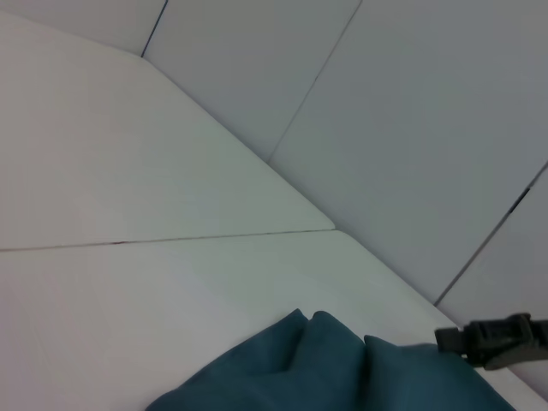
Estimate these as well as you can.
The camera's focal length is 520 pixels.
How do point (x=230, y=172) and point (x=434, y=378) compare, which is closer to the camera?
point (x=434, y=378)
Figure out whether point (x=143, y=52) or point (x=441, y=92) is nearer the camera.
point (x=441, y=92)
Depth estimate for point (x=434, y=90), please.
79.0 centimeters
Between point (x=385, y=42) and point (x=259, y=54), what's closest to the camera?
point (x=385, y=42)
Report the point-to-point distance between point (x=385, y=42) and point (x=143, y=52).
54.3 centimeters
